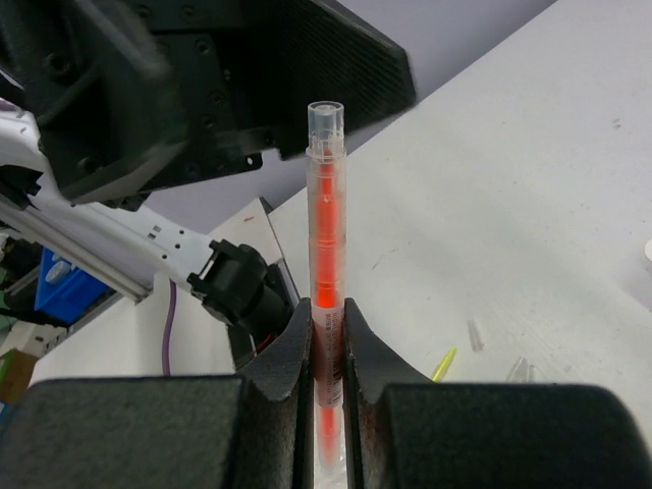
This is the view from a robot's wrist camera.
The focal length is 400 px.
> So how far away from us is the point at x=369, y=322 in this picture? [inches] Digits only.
19.4
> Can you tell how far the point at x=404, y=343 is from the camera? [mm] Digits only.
451
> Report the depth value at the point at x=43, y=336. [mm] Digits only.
2265
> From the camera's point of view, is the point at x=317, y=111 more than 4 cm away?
Yes
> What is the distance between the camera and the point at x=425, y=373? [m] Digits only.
0.420
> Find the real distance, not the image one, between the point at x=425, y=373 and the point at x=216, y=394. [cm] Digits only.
41.4
